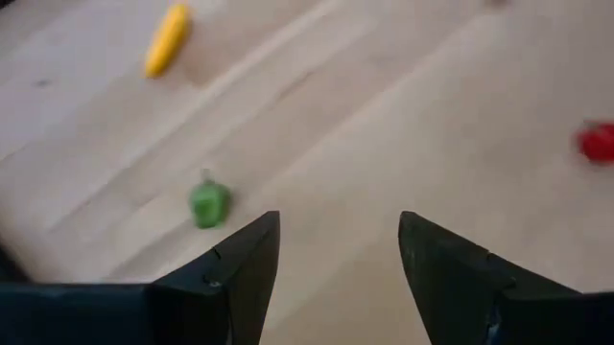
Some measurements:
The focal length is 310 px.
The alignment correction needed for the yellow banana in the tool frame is 11.5cm to the left and 8.1cm up.
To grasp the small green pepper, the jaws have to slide left.
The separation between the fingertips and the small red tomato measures 28.4cm.
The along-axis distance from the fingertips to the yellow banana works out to 16.5cm.
